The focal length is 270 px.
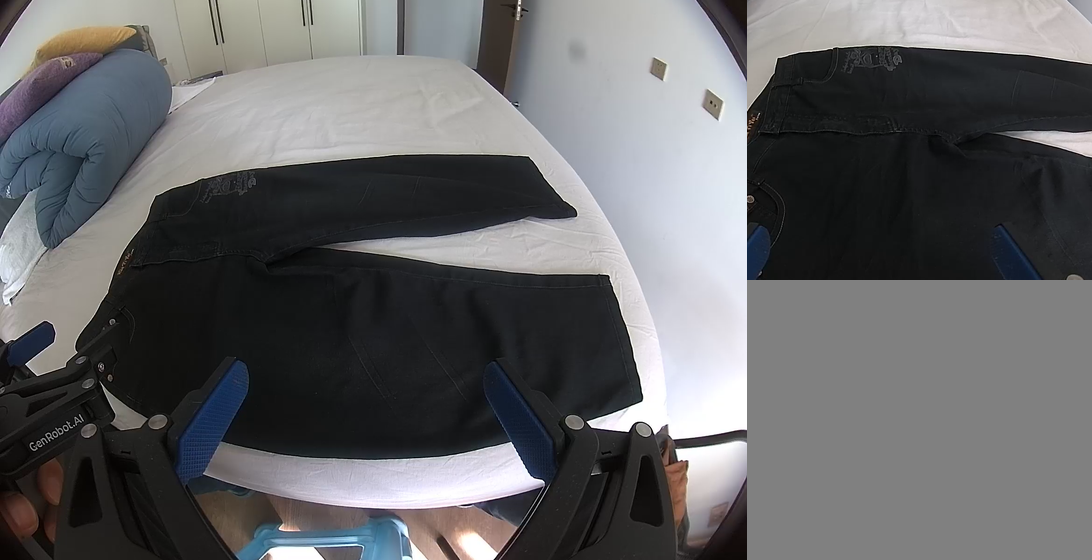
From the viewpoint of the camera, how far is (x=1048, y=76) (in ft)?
1.483

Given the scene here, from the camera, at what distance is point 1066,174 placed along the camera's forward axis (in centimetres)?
31.9

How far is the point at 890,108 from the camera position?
36.5 centimetres

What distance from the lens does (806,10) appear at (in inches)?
24.56

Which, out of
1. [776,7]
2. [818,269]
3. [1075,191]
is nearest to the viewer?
[818,269]

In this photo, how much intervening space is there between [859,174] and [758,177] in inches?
4.83

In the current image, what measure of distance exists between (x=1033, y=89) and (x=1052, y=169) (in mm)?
159

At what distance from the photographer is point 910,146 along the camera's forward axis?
0.324 meters

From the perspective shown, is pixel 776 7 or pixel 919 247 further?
pixel 776 7

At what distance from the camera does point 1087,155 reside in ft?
1.158

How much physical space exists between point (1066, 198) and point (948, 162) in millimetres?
163

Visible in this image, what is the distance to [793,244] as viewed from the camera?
0.230 metres

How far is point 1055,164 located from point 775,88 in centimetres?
43.1

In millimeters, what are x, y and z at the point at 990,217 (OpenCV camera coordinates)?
(79, 82, 275)

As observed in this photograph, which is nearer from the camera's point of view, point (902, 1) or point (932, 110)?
point (932, 110)

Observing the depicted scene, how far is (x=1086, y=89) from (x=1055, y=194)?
0.269 m

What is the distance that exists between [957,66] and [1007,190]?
0.237 meters

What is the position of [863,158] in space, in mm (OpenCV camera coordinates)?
(-65, 21, 306)

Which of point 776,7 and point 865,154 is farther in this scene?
point 776,7

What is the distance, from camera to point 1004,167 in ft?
1.045

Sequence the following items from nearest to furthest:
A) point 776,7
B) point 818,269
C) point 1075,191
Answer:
1. point 818,269
2. point 1075,191
3. point 776,7

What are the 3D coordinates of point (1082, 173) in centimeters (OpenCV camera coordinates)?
(23.1, 4.4, 32.4)

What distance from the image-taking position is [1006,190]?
298mm
